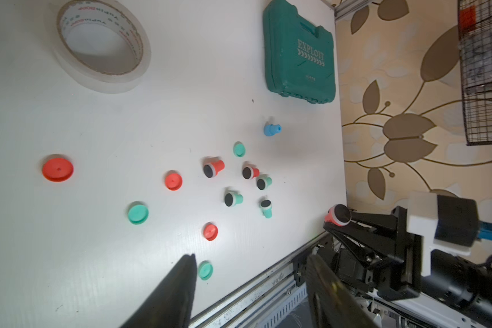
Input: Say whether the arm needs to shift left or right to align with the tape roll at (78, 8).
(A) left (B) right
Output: A
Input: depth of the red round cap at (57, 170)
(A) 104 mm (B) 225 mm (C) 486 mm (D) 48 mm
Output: B
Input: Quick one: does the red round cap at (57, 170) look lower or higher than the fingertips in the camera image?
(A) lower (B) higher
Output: B
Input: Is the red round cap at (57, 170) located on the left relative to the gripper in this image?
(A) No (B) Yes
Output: B
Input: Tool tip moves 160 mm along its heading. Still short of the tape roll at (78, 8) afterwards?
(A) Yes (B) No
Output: A
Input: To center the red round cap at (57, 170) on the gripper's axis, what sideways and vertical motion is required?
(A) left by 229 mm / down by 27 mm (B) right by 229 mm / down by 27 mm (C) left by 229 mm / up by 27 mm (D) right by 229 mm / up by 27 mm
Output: A
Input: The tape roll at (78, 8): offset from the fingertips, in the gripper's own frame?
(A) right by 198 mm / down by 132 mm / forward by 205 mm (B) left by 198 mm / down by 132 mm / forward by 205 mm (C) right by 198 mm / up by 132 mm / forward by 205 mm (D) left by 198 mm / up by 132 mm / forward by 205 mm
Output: D
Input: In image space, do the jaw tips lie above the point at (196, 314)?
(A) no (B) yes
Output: B
